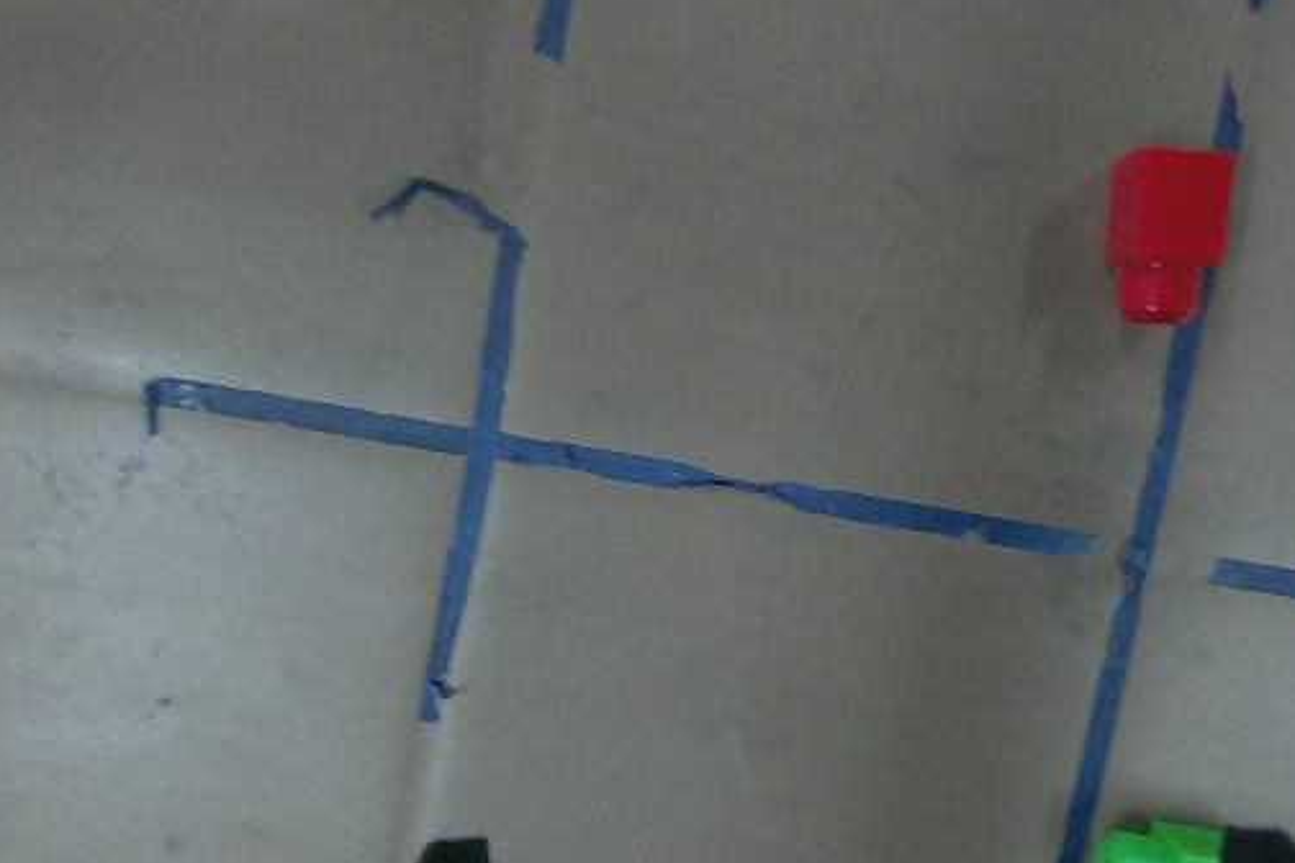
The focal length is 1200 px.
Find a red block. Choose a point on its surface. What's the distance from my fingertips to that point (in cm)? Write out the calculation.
Where the fingertips would meet: at (848, 861), depth ≈ 16.0 cm
Red block: at (1170, 193), depth ≈ 39.0 cm
Forward = object depth - fingertip depth = 39.0 - 16.0 = 23.0 cm
Right of the fingertips ≈ 12.2 cm
Down from the fingertips ≈ -13.5 cm
Distance = √(forward² + right² + down²) = √(23.0² + 12.2² + (-13.5)²) = 29.3 cm
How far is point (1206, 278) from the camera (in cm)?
42.5
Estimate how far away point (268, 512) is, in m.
0.419
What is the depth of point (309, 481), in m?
0.419
